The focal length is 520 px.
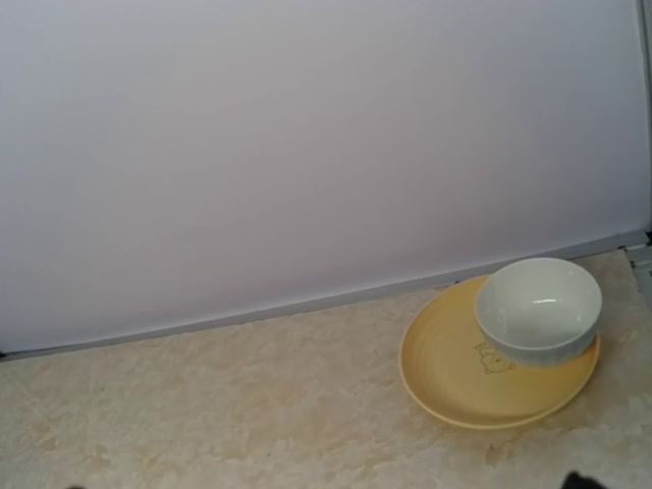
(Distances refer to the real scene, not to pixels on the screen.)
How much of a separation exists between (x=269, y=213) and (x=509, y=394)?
13.86 inches

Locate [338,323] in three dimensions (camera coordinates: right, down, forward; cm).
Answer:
(2.2, 9.8, 64.3)

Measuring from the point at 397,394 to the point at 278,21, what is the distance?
399 millimetres

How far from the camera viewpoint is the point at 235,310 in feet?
2.49

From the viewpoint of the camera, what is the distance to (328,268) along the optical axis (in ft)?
2.25

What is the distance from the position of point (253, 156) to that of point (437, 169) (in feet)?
0.70

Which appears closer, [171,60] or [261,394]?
[171,60]

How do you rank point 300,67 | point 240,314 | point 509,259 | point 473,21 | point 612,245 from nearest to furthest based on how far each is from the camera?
1. point 473,21
2. point 300,67
3. point 612,245
4. point 509,259
5. point 240,314

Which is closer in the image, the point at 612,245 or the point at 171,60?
the point at 171,60

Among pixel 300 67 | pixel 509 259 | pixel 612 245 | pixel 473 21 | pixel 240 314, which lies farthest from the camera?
pixel 240 314

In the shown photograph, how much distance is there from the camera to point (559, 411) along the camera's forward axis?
43.4 cm

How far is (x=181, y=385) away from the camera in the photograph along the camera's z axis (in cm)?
65.9

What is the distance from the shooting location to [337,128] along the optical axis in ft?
1.85

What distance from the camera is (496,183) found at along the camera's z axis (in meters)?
0.58

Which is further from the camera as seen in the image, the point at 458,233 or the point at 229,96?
the point at 458,233

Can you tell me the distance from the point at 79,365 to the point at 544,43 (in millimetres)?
796

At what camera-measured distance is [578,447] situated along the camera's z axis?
1.310ft

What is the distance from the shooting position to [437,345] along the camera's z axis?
1.766ft

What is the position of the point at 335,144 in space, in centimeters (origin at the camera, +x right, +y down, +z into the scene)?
(1.6, -11.3, 57.5)

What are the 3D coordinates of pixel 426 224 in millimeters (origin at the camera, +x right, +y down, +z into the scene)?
(128, -25, 625)

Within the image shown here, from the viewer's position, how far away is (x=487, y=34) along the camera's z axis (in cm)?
47.9

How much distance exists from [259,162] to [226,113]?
69mm

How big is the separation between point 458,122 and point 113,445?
0.57 m
